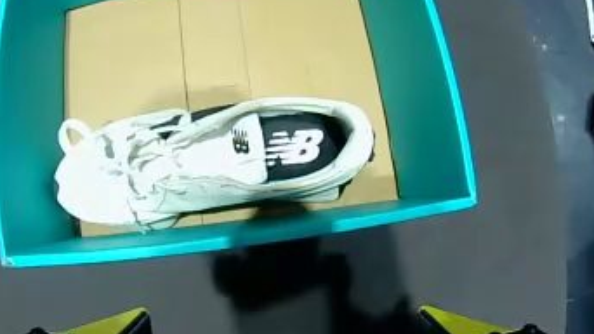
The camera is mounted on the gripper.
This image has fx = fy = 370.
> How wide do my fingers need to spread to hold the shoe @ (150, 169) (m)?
0.073 m
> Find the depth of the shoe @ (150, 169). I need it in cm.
27.7 cm
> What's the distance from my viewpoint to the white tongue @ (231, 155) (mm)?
271 mm
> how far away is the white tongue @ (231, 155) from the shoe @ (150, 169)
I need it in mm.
67 mm
